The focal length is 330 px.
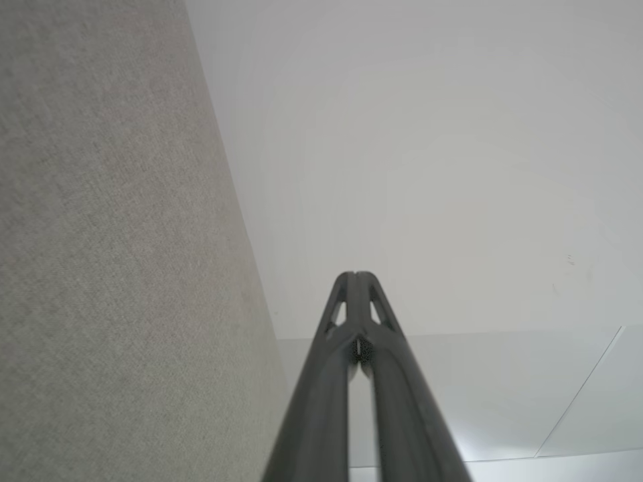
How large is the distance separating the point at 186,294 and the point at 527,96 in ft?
1.634

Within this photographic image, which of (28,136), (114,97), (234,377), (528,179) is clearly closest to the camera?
(28,136)

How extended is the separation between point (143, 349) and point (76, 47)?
0.604 feet

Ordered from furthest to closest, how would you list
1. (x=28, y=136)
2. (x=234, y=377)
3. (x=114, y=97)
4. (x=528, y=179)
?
(x=528, y=179) → (x=234, y=377) → (x=114, y=97) → (x=28, y=136)

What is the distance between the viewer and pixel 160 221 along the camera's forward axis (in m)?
0.256

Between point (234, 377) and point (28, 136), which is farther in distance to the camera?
point (234, 377)

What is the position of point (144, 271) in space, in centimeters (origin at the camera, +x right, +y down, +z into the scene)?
(-11.8, 2.0, 23.4)

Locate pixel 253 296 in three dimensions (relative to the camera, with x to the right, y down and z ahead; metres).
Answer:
(-0.093, 0.075, 0.467)

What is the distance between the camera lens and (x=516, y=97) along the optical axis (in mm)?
437

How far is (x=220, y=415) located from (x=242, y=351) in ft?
0.268

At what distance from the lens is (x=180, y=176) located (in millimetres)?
289

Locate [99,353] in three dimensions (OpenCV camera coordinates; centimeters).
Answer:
(-12.3, 6.3, 19.6)

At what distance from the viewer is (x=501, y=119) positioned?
45.9 cm

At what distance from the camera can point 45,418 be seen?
0.164 m

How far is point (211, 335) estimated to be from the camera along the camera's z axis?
0.326 meters

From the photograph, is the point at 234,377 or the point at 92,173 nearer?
the point at 92,173

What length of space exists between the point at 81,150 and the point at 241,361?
28.5 cm

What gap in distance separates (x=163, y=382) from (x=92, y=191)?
0.463ft

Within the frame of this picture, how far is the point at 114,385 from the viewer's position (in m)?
0.206

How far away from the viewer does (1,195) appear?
0.481 ft

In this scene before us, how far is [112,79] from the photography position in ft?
0.702

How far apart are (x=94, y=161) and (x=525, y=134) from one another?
524mm

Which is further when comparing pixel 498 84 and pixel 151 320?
pixel 498 84
